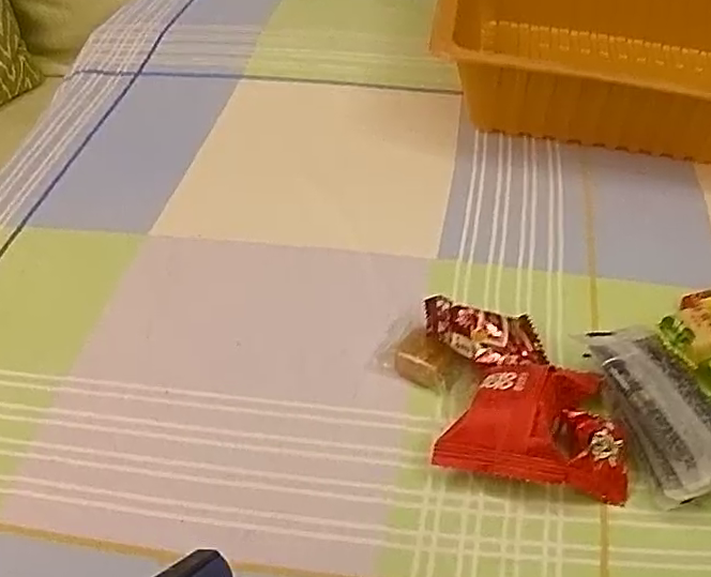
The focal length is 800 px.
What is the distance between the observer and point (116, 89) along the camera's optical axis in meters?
0.52

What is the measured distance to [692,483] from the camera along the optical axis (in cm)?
26.5

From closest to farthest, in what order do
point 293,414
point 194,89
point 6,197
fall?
point 293,414 < point 6,197 < point 194,89

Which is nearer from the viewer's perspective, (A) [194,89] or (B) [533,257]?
(B) [533,257]

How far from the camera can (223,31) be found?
58.6 centimetres

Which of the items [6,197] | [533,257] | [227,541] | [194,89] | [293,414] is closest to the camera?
[227,541]

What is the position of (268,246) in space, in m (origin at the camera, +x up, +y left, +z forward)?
(0.021, 0.043, 0.395)

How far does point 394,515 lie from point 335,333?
0.10 meters

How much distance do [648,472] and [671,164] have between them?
241 millimetres

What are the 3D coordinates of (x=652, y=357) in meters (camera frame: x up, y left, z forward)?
(-0.027, -0.120, 0.308)

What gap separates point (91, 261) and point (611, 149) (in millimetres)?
309

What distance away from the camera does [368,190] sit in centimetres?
43.2

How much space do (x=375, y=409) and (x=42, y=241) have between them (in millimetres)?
206

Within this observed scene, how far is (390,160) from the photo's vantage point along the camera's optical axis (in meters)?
0.46

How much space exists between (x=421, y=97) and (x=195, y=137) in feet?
0.48

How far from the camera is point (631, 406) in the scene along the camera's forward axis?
0.29 metres

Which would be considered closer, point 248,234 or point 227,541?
point 227,541

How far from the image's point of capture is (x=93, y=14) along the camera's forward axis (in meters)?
1.21

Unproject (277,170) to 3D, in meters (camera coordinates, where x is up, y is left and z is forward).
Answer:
(0.066, 0.045, 0.446)

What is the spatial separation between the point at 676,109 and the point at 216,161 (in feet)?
0.87

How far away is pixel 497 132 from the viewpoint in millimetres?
480

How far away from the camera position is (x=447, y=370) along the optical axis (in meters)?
0.32

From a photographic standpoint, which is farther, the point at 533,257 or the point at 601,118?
the point at 601,118
